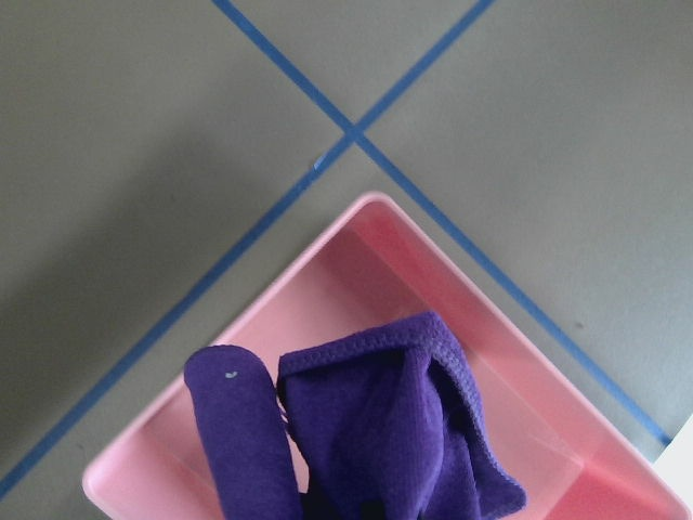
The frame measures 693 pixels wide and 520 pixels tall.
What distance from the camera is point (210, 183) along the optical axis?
1.267 feet

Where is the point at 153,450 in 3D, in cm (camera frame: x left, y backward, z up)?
(14.2, -36.4, -14.0)

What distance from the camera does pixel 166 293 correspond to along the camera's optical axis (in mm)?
379

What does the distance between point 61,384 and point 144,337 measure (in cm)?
6.6

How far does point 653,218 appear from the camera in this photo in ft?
1.492

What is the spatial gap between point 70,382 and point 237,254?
0.500ft

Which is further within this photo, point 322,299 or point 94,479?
point 322,299

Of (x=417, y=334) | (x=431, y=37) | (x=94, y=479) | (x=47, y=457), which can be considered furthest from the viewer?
(x=431, y=37)

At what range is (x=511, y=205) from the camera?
1.412 ft

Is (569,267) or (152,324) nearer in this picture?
(152,324)

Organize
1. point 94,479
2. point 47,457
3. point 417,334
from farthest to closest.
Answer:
1. point 47,457
2. point 94,479
3. point 417,334

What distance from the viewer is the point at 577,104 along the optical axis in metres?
0.444

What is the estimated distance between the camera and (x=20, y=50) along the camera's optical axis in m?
0.365

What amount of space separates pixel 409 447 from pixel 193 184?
29.6cm

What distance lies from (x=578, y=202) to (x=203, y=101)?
0.328 metres

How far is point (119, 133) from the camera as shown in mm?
376

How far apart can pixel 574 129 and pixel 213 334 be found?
35.4cm

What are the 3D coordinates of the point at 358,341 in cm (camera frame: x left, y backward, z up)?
(-0.4, -15.9, -2.7)

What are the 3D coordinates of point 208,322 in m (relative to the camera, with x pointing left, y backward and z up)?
(0.107, -0.384, -0.049)

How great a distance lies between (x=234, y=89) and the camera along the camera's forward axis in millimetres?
391

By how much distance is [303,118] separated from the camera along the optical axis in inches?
15.75

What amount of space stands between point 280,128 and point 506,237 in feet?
0.687
